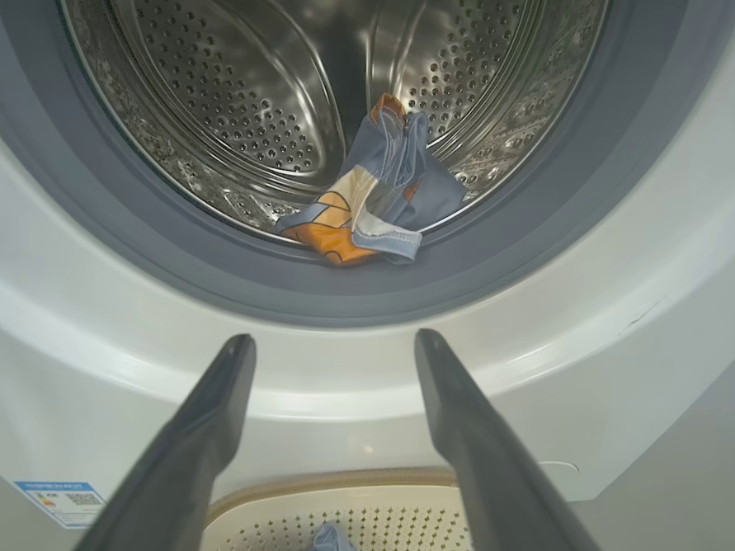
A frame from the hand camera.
distance from camera to the clothes at (367, 207) (centimeters)	28.4
point (167, 186) z distance from camera (centimeters)	24.4
point (537, 423) z distance from camera (centimeters)	31.4
Euclidean distance point (626, 546) to the clothes at (367, 207) (centimeters)	43.8
